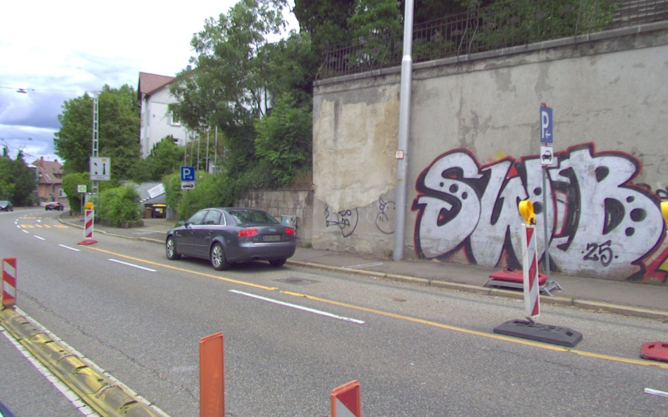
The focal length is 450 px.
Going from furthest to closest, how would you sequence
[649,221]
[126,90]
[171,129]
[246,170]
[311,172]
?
[126,90]
[171,129]
[246,170]
[311,172]
[649,221]

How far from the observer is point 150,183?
47.8 meters

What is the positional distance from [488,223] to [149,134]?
57.2 metres

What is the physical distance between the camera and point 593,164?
26.0 feet

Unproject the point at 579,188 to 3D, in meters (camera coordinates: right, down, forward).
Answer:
(4.56, -0.36, 8.15)

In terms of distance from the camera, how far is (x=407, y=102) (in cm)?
1036

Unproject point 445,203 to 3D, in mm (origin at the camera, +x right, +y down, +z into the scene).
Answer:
(2529, -108, 10107)

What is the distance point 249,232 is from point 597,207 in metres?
6.91

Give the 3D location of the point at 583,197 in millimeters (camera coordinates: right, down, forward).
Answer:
(4564, -189, 8052)

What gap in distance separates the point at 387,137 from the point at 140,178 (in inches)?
1616

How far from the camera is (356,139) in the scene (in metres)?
12.1

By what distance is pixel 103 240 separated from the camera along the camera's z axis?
65.5 ft

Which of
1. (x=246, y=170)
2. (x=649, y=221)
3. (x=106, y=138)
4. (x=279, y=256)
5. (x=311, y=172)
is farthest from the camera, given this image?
(x=106, y=138)

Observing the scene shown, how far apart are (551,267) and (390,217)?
3.98 metres

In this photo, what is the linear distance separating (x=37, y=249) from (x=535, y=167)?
607 inches

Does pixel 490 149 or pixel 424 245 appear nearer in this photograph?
pixel 490 149

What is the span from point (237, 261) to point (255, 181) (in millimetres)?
5916

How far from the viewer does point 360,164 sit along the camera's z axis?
39.2ft

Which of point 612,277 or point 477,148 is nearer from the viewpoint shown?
point 612,277

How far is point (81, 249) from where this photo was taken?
15549 millimetres

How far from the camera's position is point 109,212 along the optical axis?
29.6 meters

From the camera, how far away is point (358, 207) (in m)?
12.0

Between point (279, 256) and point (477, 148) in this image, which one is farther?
point (279, 256)
